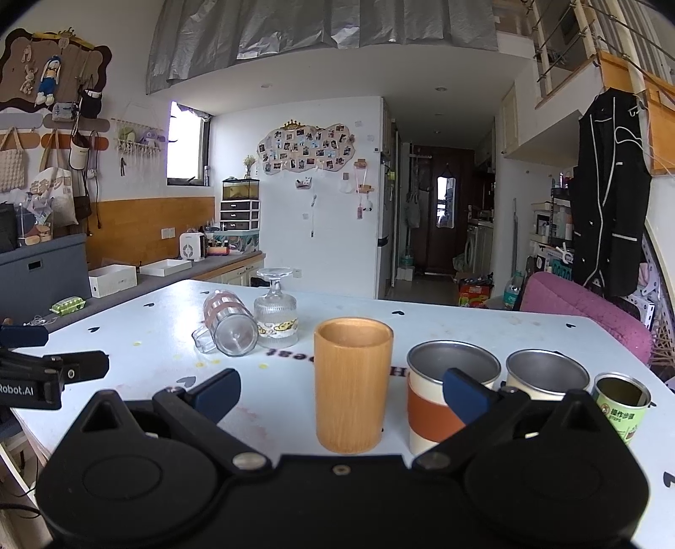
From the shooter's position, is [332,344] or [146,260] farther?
[146,260]

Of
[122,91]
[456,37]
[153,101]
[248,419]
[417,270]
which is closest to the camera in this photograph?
[248,419]

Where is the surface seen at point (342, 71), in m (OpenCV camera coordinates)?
(-0.012, -1.545, 1.801)

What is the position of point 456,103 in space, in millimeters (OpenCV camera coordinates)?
(975, -1637, 2244)

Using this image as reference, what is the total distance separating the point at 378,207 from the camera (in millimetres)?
2552

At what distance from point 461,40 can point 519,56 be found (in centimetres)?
35.3

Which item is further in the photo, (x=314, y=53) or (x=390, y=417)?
(x=314, y=53)

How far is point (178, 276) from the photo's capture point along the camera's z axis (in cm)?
183.9

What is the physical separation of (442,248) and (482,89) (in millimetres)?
2806

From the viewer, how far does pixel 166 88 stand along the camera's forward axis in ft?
5.588

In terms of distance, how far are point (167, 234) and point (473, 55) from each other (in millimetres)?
2619

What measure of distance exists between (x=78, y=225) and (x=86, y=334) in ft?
5.309

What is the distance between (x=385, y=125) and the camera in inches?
98.85

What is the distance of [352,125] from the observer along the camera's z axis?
242.4 cm

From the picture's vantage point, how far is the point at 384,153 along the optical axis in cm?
253.1

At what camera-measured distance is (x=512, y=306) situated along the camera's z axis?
6.601 feet

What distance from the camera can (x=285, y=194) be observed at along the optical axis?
271.3 cm

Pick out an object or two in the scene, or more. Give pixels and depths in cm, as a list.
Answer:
- cylindrical wooden cup [353,383]: 24.7 cm
